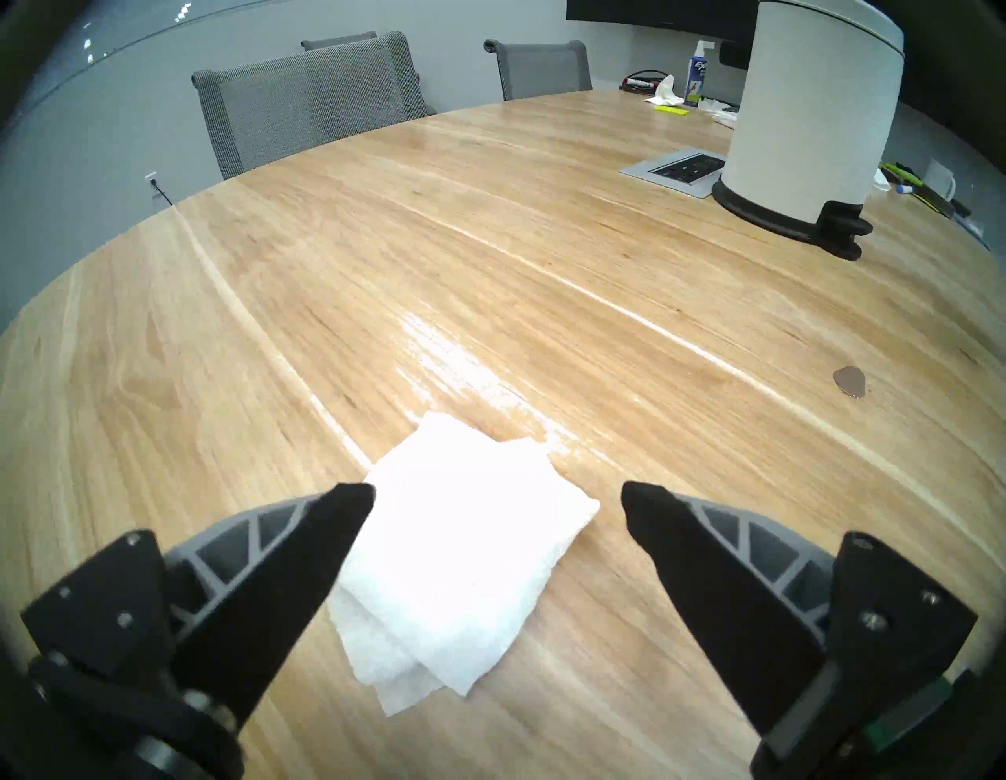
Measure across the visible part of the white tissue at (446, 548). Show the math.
Actual span ≈ 11.8 cm
Endpoints: (361, 682), (517, 439)
Span in the image = √((517 − 361)² + (682 − 439)²) = 289 px
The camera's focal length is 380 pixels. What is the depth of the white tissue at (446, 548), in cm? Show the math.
Depth = focal length × actual span ÷ span in the image = 380 × 11.8 ÷ 289 = 15.5 cm
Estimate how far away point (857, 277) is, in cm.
31.9
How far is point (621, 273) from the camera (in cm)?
30.5
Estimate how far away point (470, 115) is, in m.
0.742
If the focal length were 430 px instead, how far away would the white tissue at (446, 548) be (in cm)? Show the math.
Depth = focal length × actual span ÷ span in the image = 430 × 11.8 ÷ 289 = 17.6 cm
